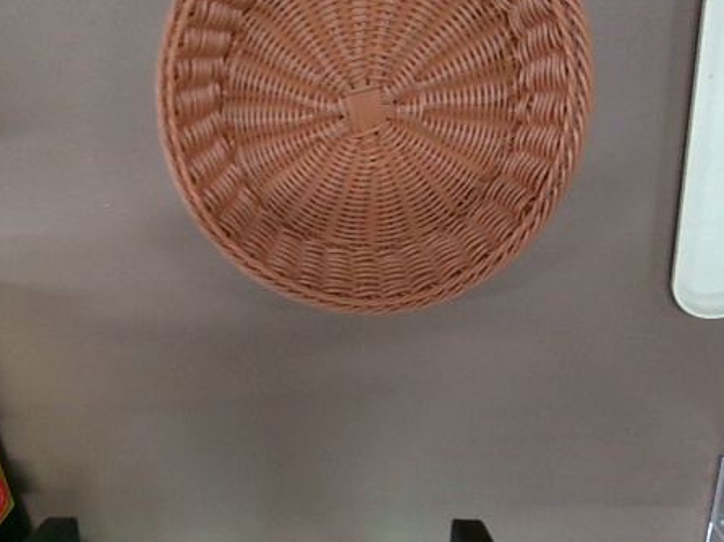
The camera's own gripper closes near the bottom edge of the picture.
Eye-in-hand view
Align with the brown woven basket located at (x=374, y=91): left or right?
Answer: I'd say right.
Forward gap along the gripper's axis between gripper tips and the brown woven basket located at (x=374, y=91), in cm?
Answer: The brown woven basket located at (x=374, y=91) is 32.7 cm ahead.
